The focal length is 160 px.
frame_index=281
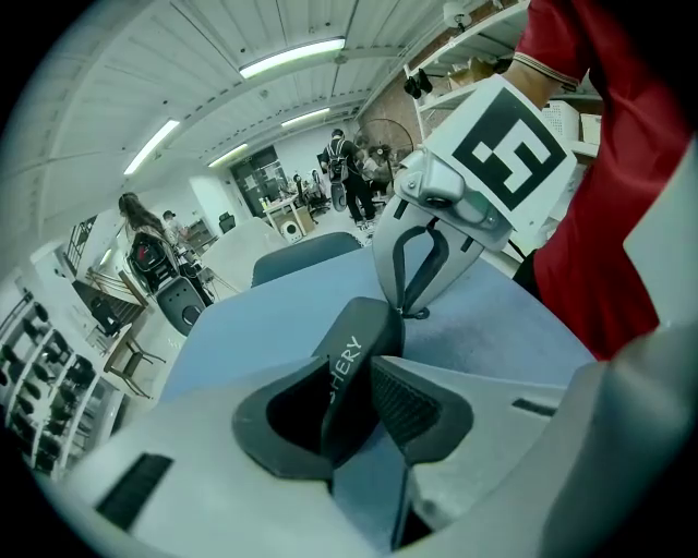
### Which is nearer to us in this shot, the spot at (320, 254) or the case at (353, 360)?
That's the case at (353, 360).

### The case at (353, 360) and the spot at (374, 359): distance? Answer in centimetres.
Around 1.8cm, point to point.

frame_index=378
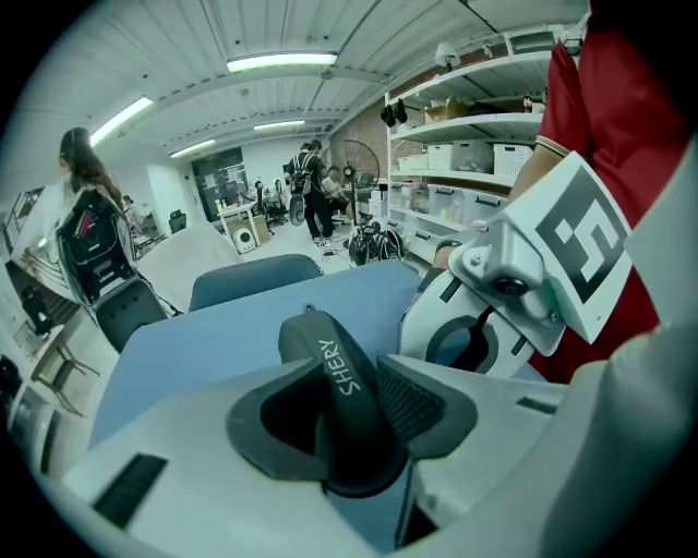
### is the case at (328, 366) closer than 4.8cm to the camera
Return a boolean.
False

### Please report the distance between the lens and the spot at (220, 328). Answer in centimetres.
I'd say 20.3cm.

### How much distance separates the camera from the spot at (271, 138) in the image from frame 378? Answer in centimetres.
395.9cm or so.

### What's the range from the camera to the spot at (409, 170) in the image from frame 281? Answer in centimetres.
I'd estimate 10.8cm.

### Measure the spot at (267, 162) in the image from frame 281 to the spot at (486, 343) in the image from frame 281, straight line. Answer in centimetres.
Straight line: 597.2cm.

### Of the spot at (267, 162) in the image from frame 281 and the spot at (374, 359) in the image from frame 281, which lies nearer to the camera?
It's the spot at (374, 359) in the image from frame 281.

